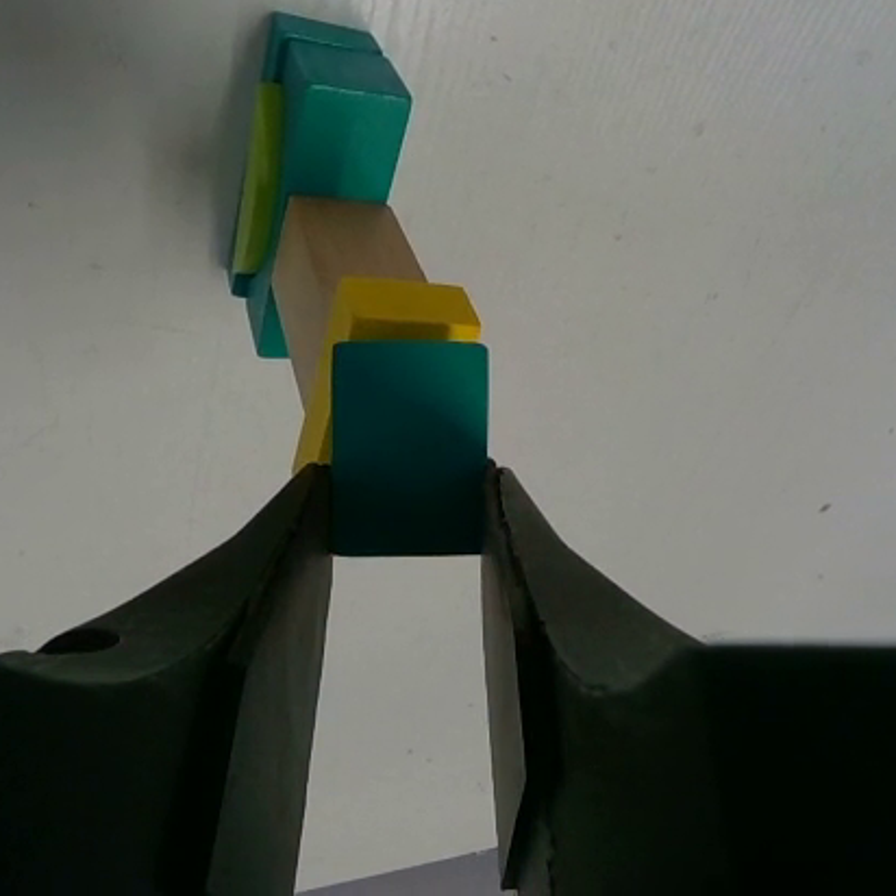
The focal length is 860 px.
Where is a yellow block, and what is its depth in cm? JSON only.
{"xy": [375, 309], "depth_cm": 15.0}
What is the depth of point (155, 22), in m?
0.195
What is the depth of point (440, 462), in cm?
14.5
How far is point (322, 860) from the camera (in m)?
0.569
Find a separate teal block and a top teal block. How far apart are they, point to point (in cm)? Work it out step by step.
Separate teal block: pixel (409, 405), depth ≈ 14.5 cm
Top teal block: pixel (283, 27), depth ≈ 19.6 cm
Difference across the image ≈ 9.2 cm
Depth difference = 19.6 − 14.5 = 5.1 cm
Distance = √(difference across the image² + depth difference²) = √(9.2² + 5.1²) = 10.5 cm
